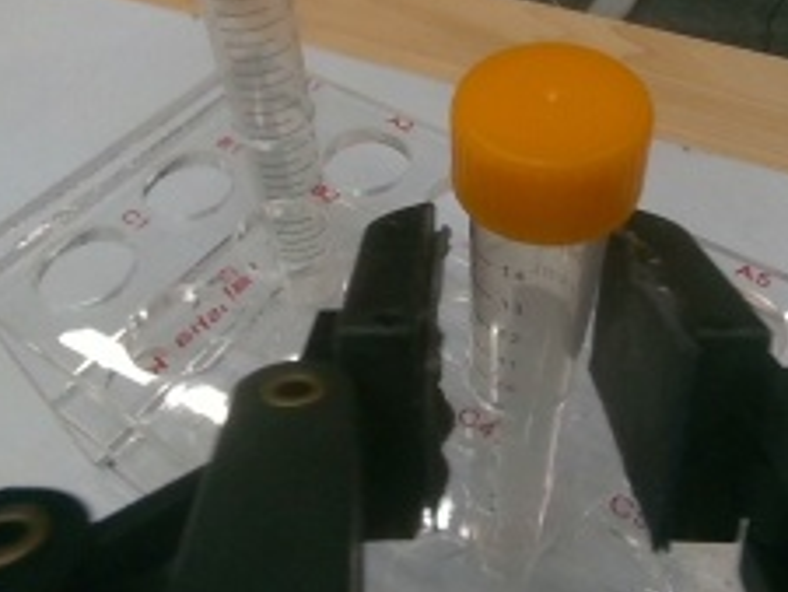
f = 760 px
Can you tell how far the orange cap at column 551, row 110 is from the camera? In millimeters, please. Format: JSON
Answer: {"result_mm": 64}
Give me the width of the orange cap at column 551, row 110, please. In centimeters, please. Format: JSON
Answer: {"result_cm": 1.6}
